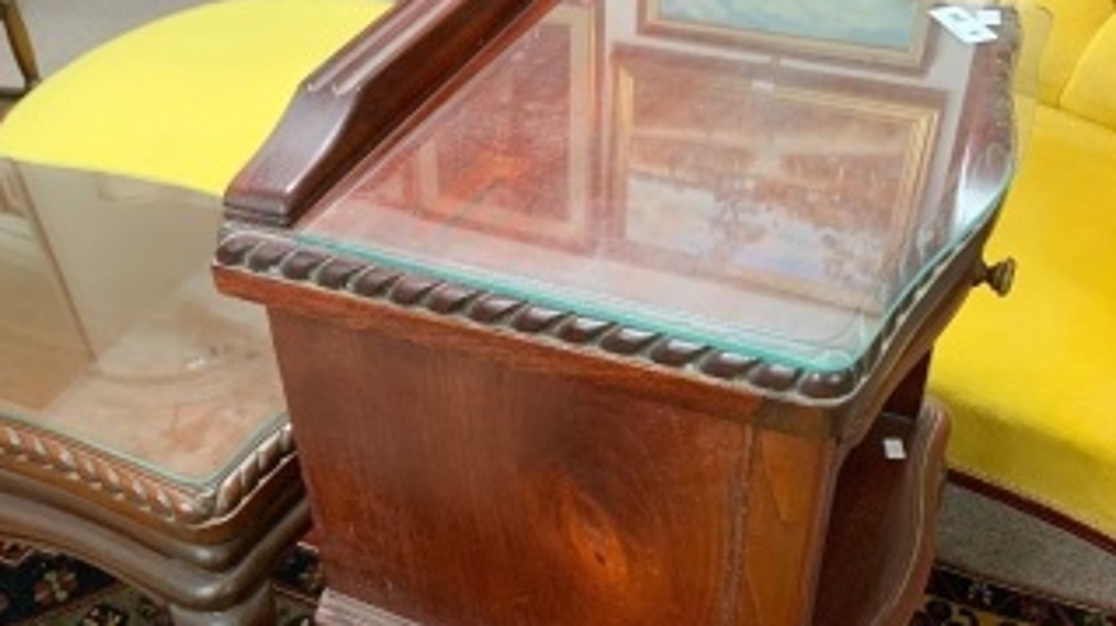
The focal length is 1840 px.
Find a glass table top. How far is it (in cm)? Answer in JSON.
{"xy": [701, 159], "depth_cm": 102.1}
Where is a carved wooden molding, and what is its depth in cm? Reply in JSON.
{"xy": [547, 319], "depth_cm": 95.9}
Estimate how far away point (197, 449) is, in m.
1.326
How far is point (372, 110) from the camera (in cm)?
107.0
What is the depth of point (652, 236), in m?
0.984
